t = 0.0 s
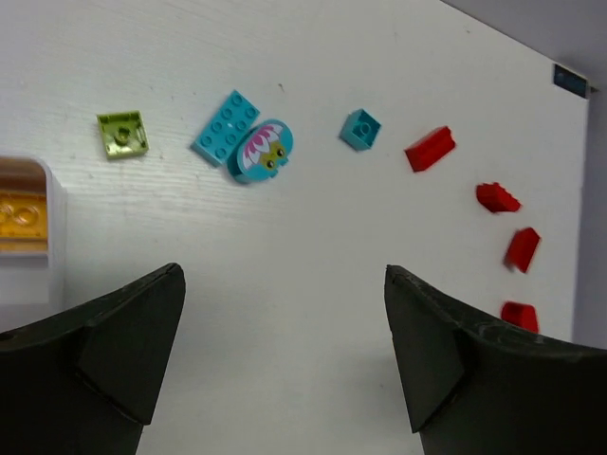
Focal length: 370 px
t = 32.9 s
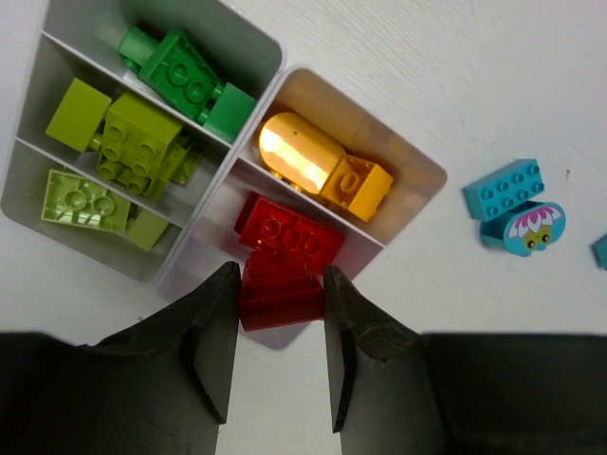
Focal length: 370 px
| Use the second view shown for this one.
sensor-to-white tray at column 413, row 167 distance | 0.197 m |
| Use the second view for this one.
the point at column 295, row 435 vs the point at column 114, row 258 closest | the point at column 114, row 258 |
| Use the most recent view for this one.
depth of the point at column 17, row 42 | 0.250 m |
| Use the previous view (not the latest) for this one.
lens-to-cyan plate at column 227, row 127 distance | 0.334 m |
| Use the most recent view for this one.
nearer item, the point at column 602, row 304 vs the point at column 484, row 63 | the point at column 484, row 63 |
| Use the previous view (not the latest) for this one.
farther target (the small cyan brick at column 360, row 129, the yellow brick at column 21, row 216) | the small cyan brick |
